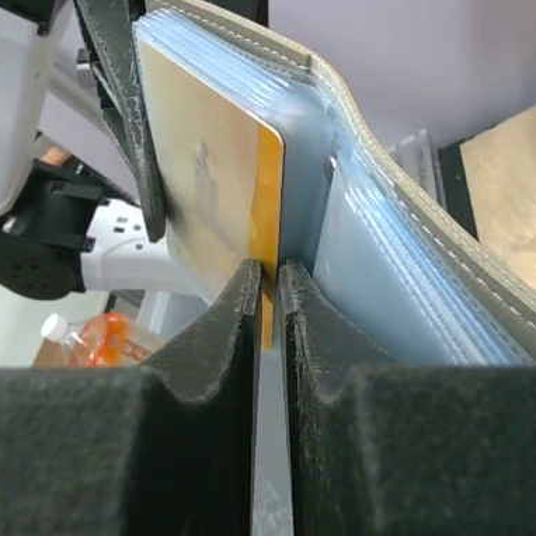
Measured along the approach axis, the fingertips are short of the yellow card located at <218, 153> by 1.4 cm.
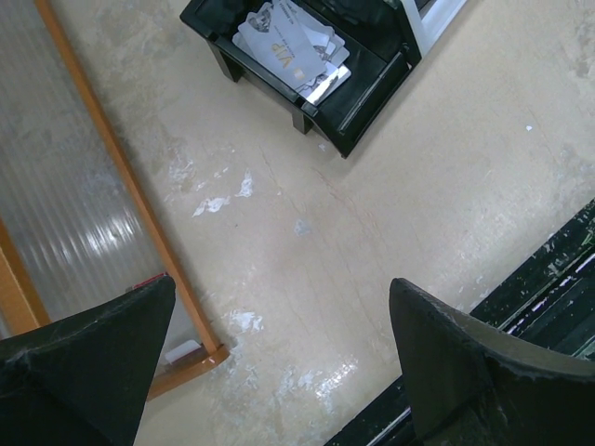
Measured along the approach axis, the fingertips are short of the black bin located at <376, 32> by 28.0 cm.
